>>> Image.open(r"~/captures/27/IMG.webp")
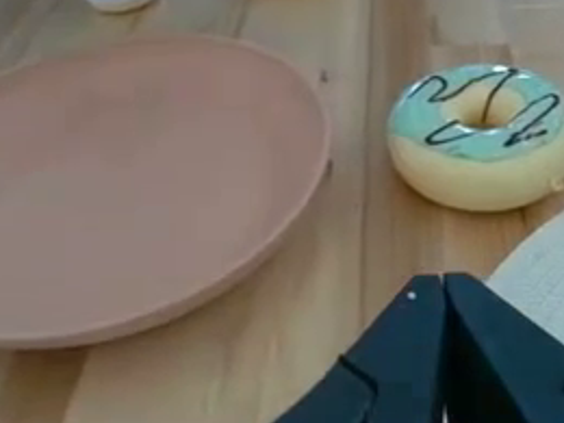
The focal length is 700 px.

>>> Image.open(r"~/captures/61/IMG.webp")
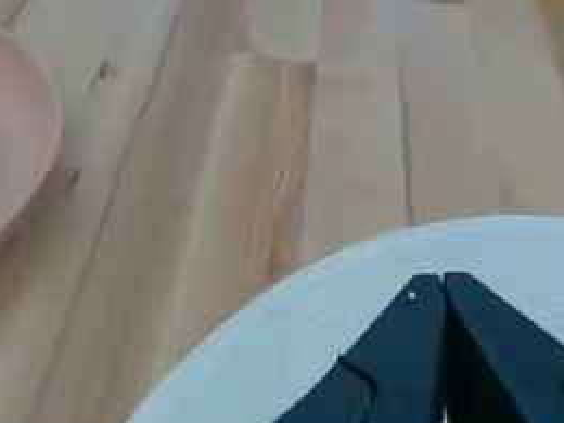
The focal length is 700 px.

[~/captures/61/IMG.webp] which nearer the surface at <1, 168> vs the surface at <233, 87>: the surface at <1, 168>
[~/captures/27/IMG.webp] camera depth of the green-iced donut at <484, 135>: 28.5 cm
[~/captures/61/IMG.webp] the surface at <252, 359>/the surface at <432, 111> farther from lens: the surface at <432, 111>
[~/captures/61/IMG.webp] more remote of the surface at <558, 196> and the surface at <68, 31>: the surface at <68, 31>
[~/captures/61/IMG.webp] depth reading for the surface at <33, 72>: 31.7 cm
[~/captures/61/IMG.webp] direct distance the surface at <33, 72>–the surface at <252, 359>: 16.3 cm
